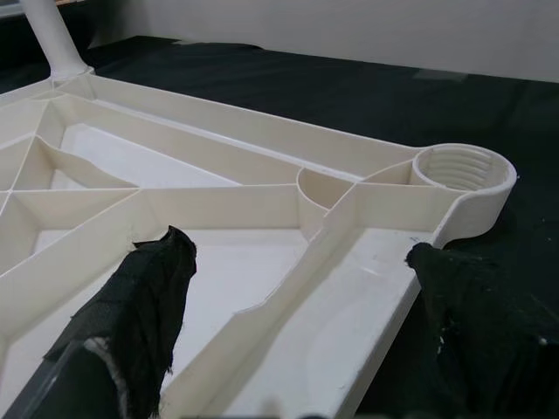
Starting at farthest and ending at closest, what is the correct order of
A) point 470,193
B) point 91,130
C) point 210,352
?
1. point 91,130
2. point 470,193
3. point 210,352

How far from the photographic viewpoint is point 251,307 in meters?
0.155

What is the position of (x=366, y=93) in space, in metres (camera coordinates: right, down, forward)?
(0.088, -0.123, 0.386)

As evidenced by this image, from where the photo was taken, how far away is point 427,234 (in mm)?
199

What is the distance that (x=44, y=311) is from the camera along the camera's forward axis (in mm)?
189

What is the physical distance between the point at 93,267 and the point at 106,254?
0.033 ft

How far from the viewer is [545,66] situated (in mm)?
388

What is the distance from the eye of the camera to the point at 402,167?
0.703ft

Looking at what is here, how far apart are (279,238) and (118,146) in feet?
0.695

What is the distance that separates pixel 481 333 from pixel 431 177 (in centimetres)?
16.7

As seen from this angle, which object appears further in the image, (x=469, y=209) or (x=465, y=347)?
(x=469, y=209)

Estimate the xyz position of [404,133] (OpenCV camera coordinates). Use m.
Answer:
(0.103, -0.064, 0.308)

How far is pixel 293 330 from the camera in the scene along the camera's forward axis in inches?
6.50

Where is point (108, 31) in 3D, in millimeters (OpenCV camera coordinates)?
(-402, -402, 816)

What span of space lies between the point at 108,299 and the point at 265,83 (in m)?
0.419

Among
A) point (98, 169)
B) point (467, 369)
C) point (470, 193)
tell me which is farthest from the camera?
point (98, 169)

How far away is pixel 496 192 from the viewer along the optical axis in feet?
0.607

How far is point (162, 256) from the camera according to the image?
0.269ft

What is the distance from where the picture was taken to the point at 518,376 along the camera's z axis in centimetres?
6.4

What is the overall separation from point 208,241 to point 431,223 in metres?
0.130

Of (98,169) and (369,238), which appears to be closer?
(369,238)

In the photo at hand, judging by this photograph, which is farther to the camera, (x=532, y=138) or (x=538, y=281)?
(x=532, y=138)

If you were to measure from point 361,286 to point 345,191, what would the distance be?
0.187ft
